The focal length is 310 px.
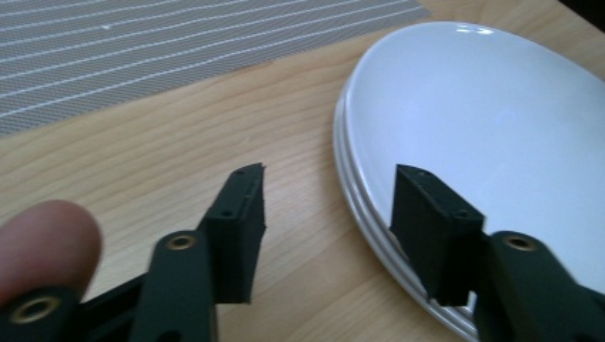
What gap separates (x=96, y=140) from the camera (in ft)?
0.491

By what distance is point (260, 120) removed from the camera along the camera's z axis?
0.176 metres

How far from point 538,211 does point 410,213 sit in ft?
0.449

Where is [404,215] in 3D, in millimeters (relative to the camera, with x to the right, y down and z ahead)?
(31, 14, 93)

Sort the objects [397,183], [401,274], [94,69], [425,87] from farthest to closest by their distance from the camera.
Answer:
[425,87]
[94,69]
[401,274]
[397,183]

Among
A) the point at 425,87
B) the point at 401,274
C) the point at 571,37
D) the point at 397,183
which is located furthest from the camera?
the point at 571,37

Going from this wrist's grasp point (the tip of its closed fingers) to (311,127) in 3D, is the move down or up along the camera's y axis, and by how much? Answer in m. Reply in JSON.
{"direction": "up", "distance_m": 0.032}

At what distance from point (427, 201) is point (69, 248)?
83 millimetres

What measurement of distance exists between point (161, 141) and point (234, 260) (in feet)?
0.347

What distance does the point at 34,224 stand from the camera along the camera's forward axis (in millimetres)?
63

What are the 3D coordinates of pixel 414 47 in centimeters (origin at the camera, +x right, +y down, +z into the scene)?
(7.4, -8.0, 20.0)

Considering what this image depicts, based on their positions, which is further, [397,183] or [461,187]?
[461,187]

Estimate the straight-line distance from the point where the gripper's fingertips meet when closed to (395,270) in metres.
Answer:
0.054

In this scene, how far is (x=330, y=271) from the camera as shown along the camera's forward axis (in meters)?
0.142

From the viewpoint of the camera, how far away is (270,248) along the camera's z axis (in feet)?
0.466

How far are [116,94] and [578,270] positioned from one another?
0.857 ft

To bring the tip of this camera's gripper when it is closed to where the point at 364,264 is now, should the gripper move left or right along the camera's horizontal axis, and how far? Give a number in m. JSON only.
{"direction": "right", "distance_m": 0.019}

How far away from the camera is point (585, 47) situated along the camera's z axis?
0.295 meters

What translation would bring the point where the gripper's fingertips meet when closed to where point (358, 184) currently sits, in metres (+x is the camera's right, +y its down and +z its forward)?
(0.016, 0.000, 0.030)

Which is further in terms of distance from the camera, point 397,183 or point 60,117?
point 60,117

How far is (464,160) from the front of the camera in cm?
18.6

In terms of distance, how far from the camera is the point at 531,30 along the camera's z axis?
0.972ft

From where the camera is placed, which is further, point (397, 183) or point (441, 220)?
point (397, 183)

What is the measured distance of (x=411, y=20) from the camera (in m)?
0.261

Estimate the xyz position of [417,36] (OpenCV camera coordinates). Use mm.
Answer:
(76, -87, 200)

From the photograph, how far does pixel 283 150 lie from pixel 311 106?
1.49 inches
